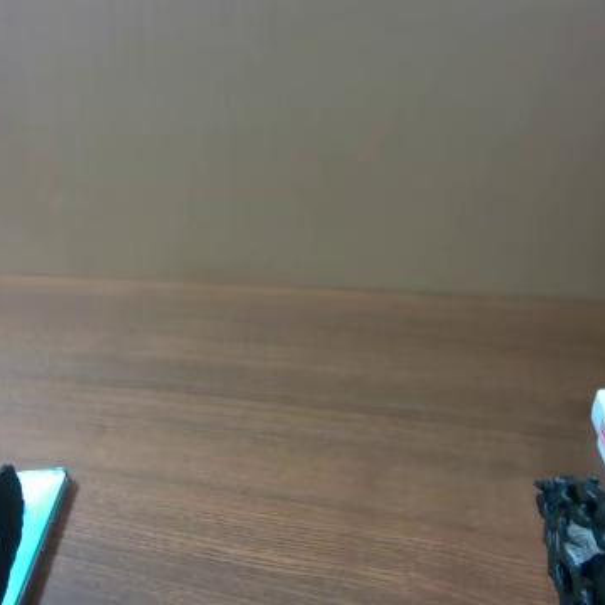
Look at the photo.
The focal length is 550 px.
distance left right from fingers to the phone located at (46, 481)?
Just about 6.2 in left.
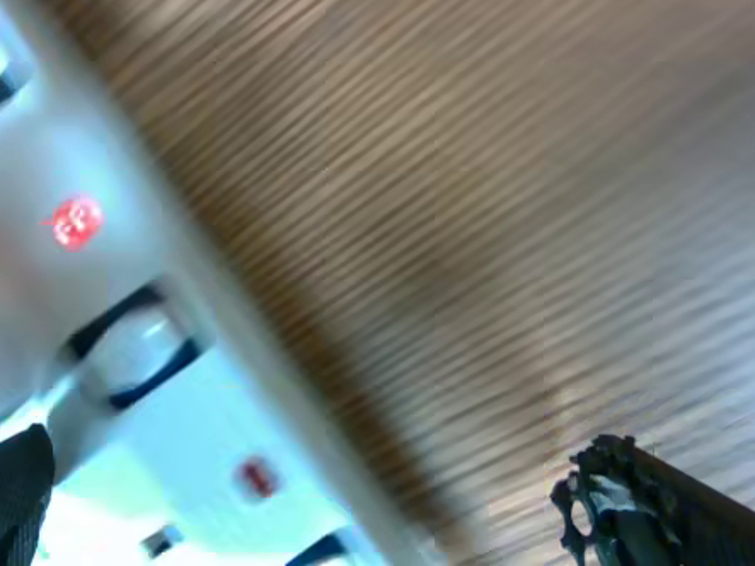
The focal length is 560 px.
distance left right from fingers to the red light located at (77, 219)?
Just about 1.6 in left.
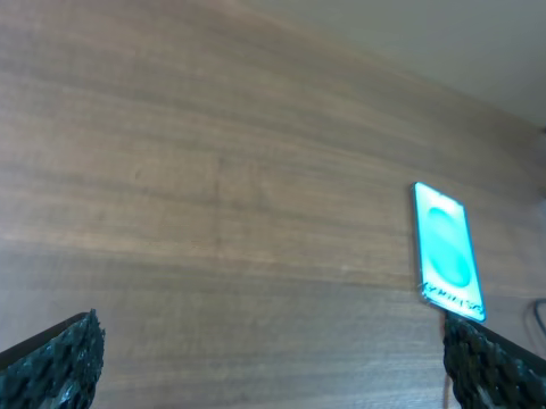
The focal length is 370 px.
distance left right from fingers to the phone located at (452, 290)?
Just about 5.9 in right.
